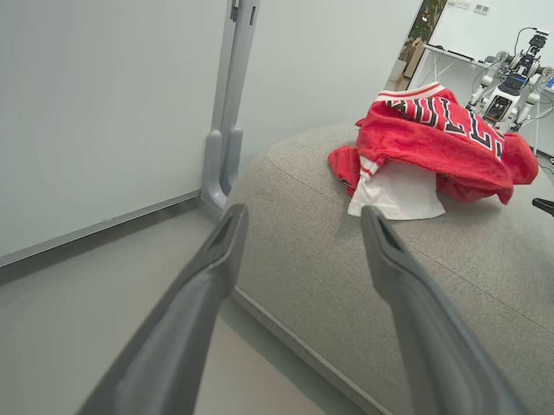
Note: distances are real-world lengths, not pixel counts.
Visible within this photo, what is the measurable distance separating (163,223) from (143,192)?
0.126m

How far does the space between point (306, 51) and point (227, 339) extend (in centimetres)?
71.4

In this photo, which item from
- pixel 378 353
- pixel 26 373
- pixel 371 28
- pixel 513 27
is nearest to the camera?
pixel 378 353

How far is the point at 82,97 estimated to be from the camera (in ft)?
1.352

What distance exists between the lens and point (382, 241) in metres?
0.083

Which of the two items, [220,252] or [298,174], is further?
[298,174]

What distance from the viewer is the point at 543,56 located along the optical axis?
2.515 meters

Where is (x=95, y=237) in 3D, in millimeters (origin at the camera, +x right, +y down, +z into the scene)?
(-380, 63, 614)

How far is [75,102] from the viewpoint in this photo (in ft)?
1.341

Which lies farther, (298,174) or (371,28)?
(371,28)

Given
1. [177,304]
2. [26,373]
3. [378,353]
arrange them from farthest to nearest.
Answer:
1. [26,373]
2. [378,353]
3. [177,304]

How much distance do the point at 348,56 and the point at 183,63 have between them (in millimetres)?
633

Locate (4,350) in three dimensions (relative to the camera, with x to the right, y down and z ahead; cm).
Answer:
(-38.9, 20.5, 41.1)

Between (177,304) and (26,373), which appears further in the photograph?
(26,373)

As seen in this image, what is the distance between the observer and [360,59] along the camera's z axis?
0.998 m

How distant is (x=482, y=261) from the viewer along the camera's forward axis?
0.290 metres

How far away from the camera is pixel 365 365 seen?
35.0 centimetres

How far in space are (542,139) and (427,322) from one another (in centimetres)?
409.3

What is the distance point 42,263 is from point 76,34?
0.407 m

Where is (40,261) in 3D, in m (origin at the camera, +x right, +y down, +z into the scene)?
(-0.435, 0.100, 0.536)

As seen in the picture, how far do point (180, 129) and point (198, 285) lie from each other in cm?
55.8

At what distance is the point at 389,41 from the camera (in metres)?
1.098

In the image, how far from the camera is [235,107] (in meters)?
0.657
